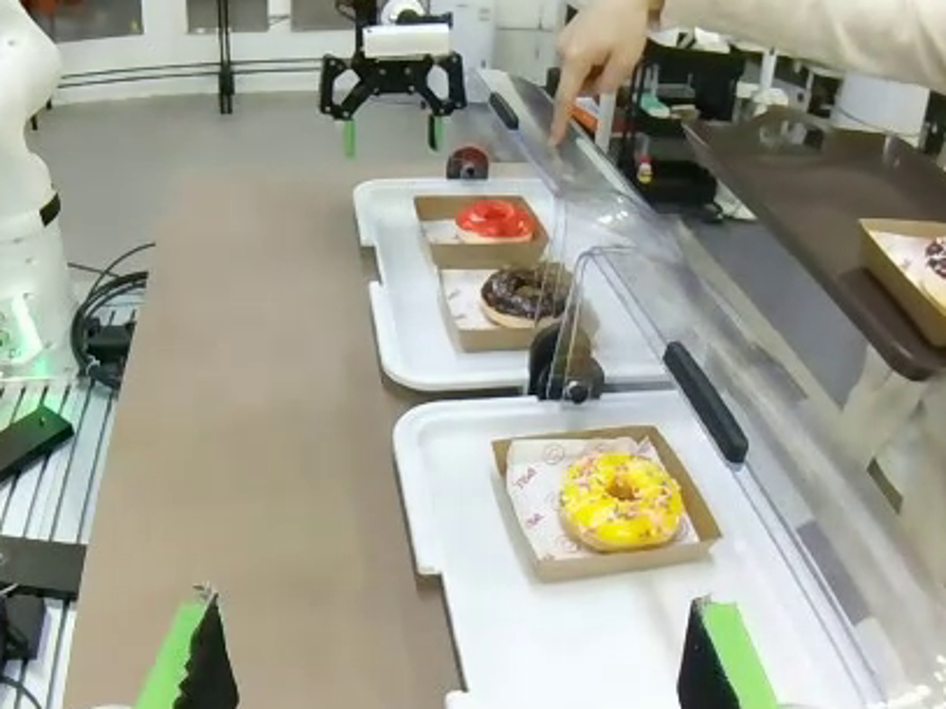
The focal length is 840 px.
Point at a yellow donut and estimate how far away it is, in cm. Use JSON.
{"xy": [619, 496], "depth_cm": 61.5}
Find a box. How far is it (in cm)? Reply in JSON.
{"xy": [552, 570], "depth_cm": 57.6}
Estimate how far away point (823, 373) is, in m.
2.360
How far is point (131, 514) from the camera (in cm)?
62.3
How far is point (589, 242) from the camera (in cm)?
63.0
